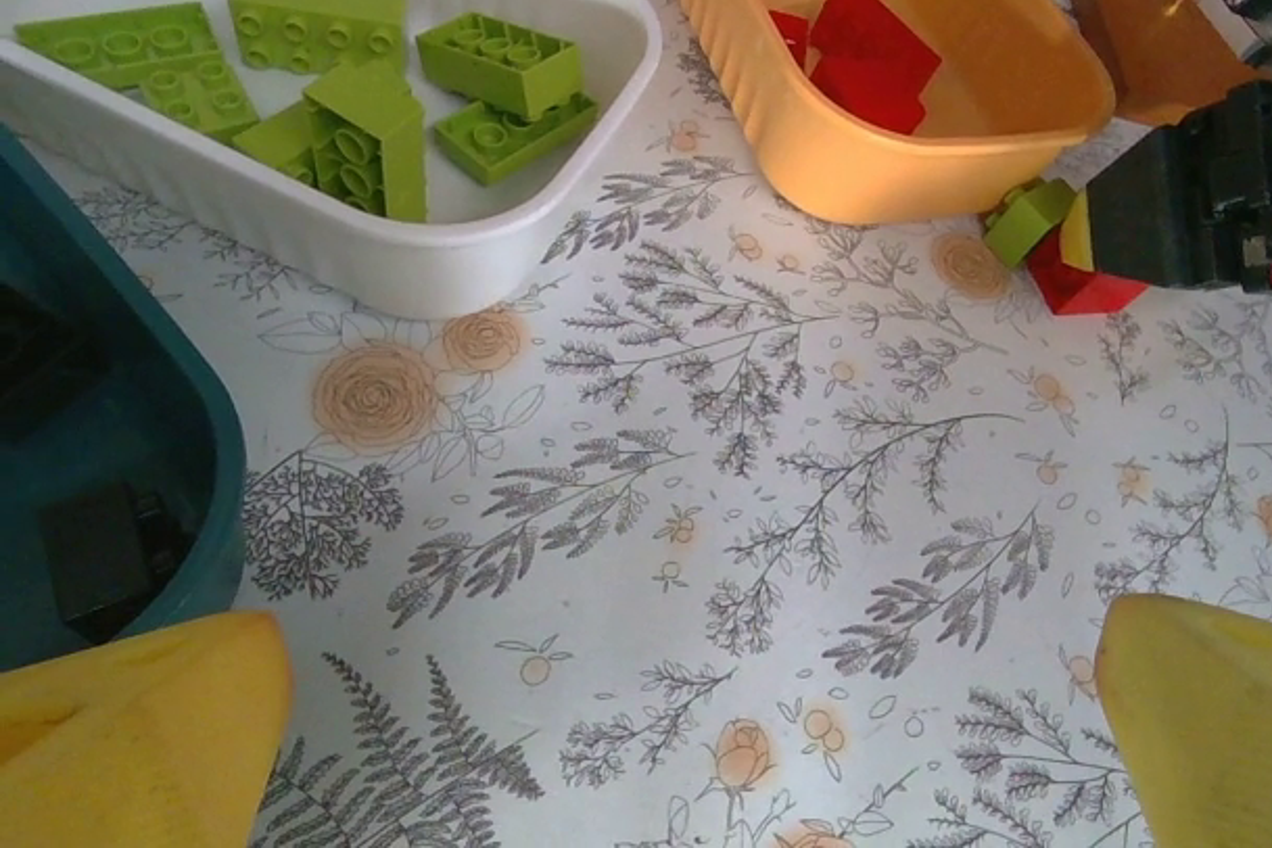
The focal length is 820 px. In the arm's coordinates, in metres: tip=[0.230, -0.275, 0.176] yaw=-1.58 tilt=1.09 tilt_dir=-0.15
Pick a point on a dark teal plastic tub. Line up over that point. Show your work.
Dark teal plastic tub: pixel (178, 470)
Spot straight below the gripper: (547, 805)
Error right in the image ≈ -0.115 m
Error up in the image ≈ 0.083 m
Image right, in the arm's axes = (cos(yaw), sin(yaw)) = (cos(-1.58), sin(-1.58)) = (-0.009, -1.000)
Image up, in the arm's axes = (-sin(yaw), cos(yaw)) = (1.000, -0.009)
Move = error right × image right + error up × image up = -0.115 × (-0.009, -1.000) + 0.083 × (1.000, -0.009) = (0.084, 0.114) m
Goal = tip + move = (0.230, -0.275) + (0.084, 0.114) = (0.314, -0.161) m
Length of the move = √(0.084² + 0.114²) = 0.142 m
Lined up before the move (within 0.02 m)? 0.142 ≥ 0.02, so no
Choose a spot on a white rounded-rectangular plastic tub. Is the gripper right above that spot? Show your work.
White rounded-rectangular plastic tub: pixel (448, 266)
Spot straight below the gripper: (547, 805)
Error right in the image ≈ -0.046 m
Error up in the image ≈ 0.141 m
Image right, in the arm's axes = (cos(yaw), sin(yaw)) = (cos(-1.58), sin(-1.58)) = (-0.009, -1.000)
Image up, in the arm's axes = (-sin(yaw), cos(yaw)) = (1.000, -0.009)
Move = error right × image right + error up × image up = -0.046 × (-0.009, -1.000) + 0.141 × (1.000, -0.009) = (0.141, 0.045) m
Goal = tip + move = (0.230, -0.275) + (0.141, 0.045) = (0.371, -0.230) m
Length of the move = √(0.141² + 0.045²) = 0.148 m
Lined up (within 0.02 m)? 0.148 ≥ 0.02, so no
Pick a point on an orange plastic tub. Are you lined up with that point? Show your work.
Orange plastic tub: pixel (920, 161)
Spot straight below the gripper: (547, 805)
Error right in the image ≈ 0.118 m
Error up in the image ≈ 0.212 m
Image right, in the arm's axes = (cos(yaw), sin(yaw)) = (cos(-1.58), sin(-1.58)) = (-0.009, -1.000)
Image up, in the arm's axes = (-sin(yaw), cos(yaw)) = (1.000, -0.009)
Move = error right × image right + error up × image up = 0.118 × (-0.009, -1.000) + 0.212 × (1.000, -0.009) = (0.211, -0.120) m
Goal = tip + move = (0.230, -0.275) + (0.211, -0.120) = (0.441, -0.395) m
Length of the move = √(0.211² + (-0.120)²) = 0.243 m
Lined up (within 0.02 m)? 0.243 ≥ 0.02, so no
